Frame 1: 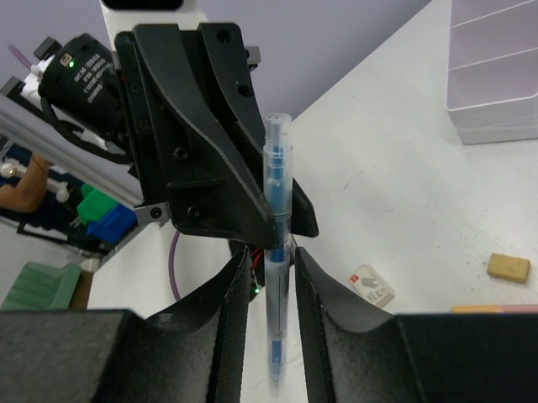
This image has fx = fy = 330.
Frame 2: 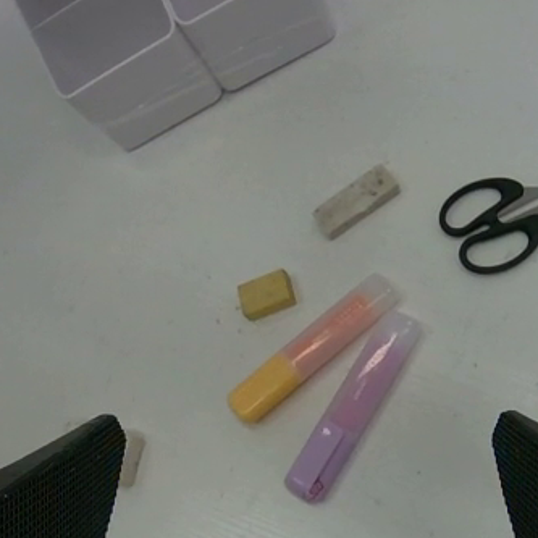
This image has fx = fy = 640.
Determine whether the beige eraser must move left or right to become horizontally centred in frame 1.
Left.

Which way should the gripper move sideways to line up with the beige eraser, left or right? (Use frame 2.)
Right.

